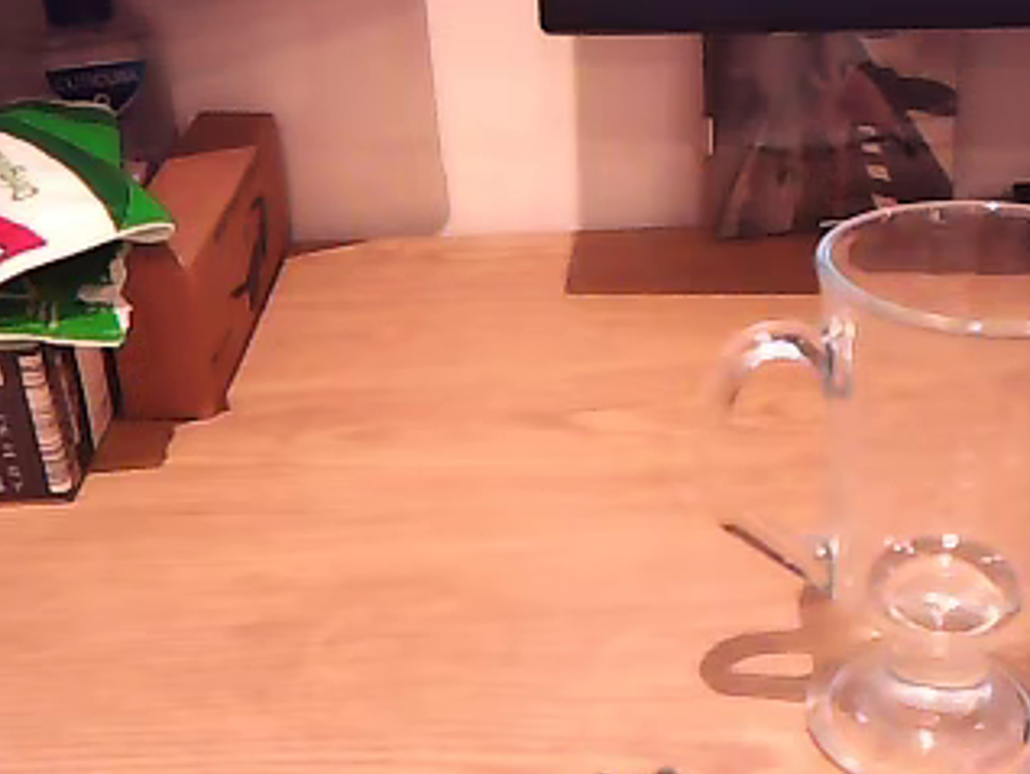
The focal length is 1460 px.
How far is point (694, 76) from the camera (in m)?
0.575
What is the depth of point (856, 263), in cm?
28.7
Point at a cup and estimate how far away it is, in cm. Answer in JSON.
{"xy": [973, 344], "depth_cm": 25.1}
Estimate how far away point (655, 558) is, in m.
0.394
